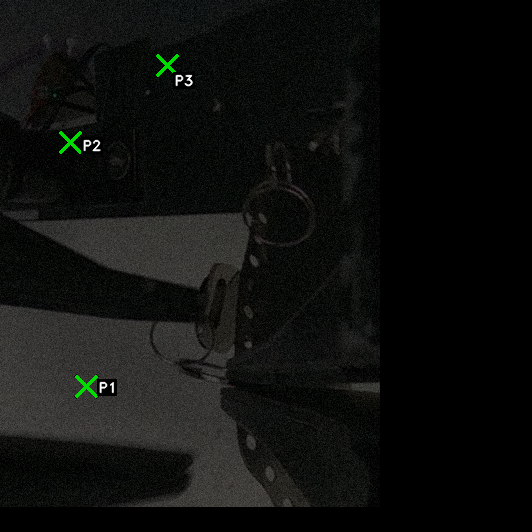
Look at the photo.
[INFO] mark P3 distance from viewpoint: 0.483 m
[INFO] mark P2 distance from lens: 0.541 m
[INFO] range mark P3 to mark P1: 0.296 m
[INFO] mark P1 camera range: 0.561 m
